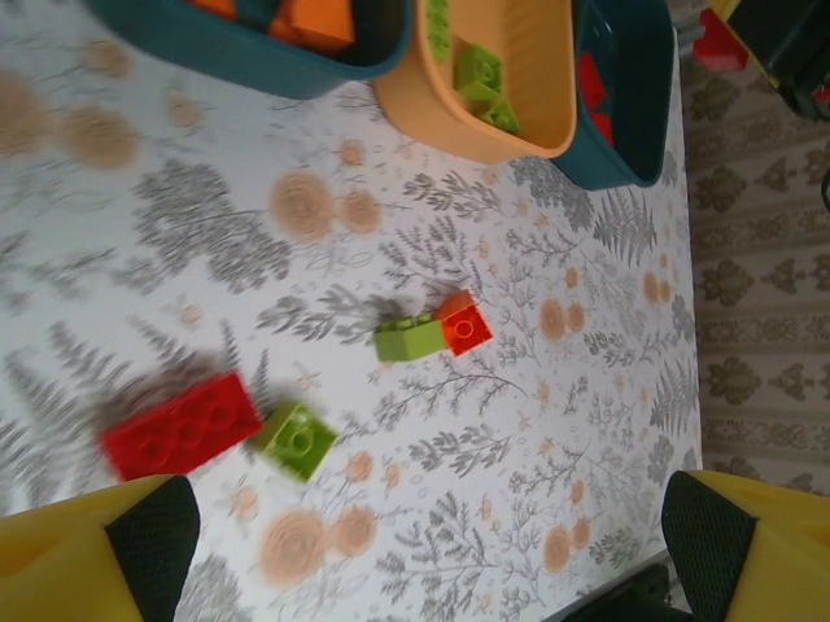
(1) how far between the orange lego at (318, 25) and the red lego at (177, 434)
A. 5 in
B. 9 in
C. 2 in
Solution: B.
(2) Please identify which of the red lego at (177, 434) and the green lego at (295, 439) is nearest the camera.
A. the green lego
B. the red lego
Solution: B.
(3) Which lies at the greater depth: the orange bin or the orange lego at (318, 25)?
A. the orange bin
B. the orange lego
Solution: A.
